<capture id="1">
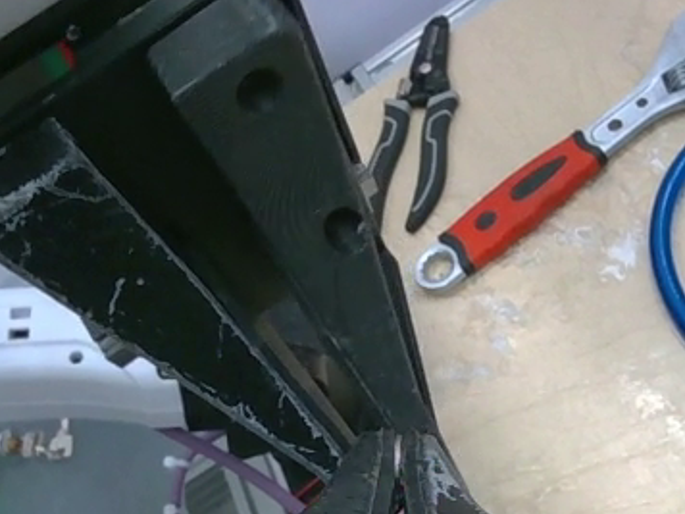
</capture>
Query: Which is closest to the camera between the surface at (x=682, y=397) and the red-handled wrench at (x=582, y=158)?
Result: the surface at (x=682, y=397)
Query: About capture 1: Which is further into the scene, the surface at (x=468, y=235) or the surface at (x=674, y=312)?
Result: the surface at (x=468, y=235)
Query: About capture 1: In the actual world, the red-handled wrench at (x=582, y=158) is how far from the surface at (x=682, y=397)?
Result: roughly 0.155 m
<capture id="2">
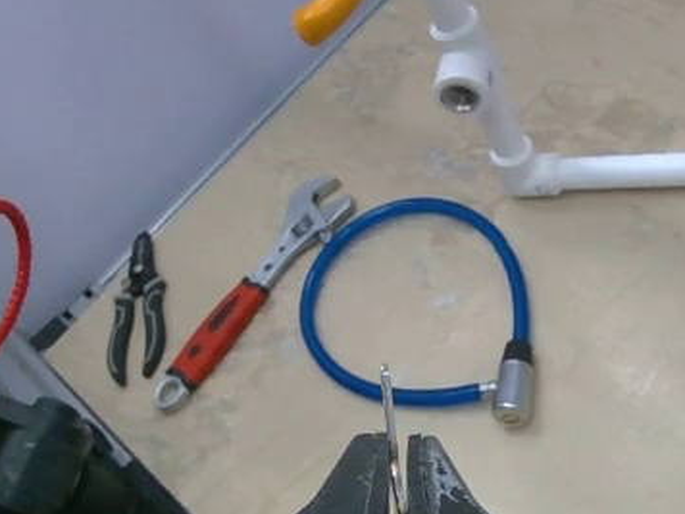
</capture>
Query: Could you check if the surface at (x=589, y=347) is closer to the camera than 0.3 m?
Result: no
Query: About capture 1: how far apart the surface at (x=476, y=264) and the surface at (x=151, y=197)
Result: roughly 0.365 m
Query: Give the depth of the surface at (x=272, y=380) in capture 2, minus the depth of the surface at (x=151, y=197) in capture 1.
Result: 0.531 m
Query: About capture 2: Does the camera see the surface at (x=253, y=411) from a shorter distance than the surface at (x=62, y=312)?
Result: yes
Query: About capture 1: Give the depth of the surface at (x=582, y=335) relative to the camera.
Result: roughly 0.451 m
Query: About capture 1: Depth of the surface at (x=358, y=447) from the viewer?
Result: roughly 0.130 m
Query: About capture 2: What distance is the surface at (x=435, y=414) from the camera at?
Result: roughly 0.594 m
